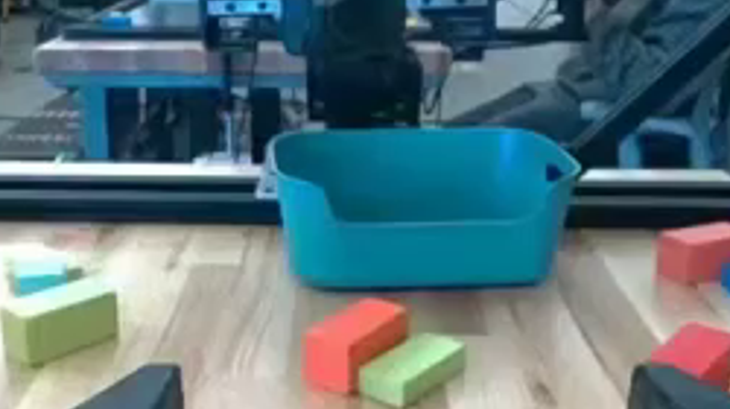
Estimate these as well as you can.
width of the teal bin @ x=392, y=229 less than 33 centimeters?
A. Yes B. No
A

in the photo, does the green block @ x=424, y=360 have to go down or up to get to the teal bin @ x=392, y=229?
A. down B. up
B

